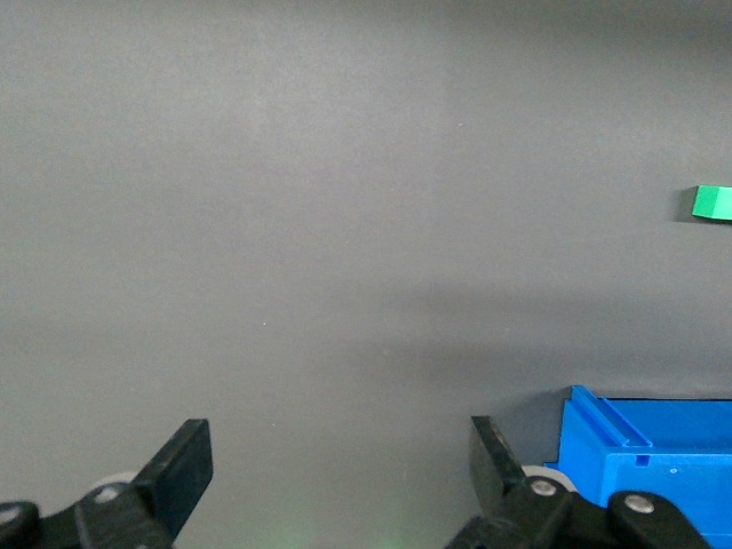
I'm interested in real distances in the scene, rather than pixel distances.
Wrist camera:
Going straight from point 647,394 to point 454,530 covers 32.7 centimeters.
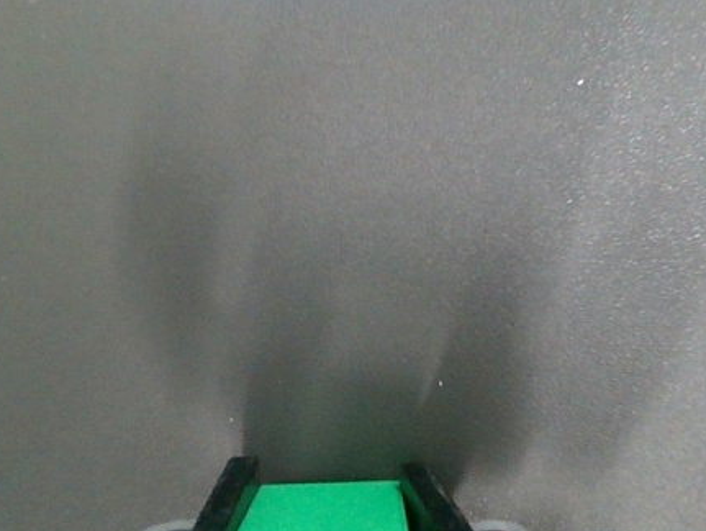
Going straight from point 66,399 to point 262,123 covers 9.2 centimeters.
